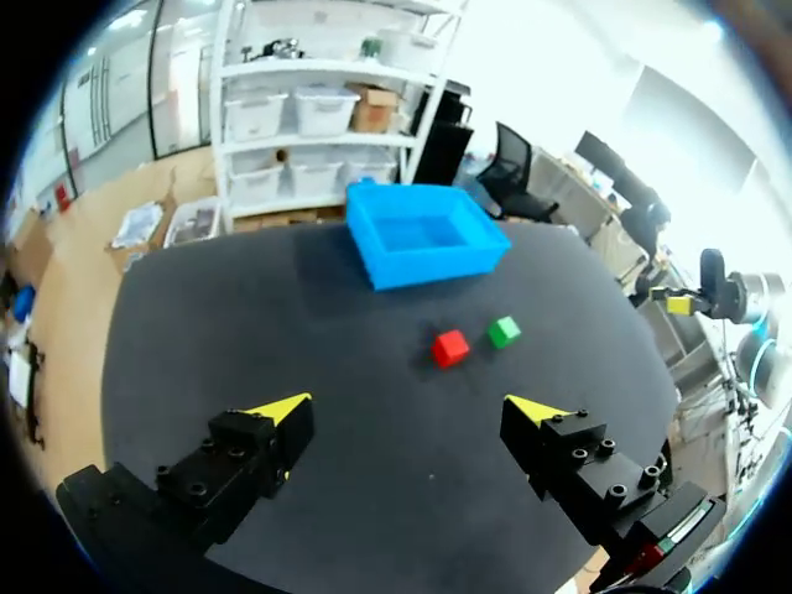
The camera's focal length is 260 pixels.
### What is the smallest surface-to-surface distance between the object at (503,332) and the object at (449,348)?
6.1 centimetres

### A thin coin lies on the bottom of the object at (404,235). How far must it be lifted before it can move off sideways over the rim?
6.6 centimetres

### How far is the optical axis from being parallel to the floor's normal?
40°

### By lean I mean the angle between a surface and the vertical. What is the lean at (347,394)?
90°

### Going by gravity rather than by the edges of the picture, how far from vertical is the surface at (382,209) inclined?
5°

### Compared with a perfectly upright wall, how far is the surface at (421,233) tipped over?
88°

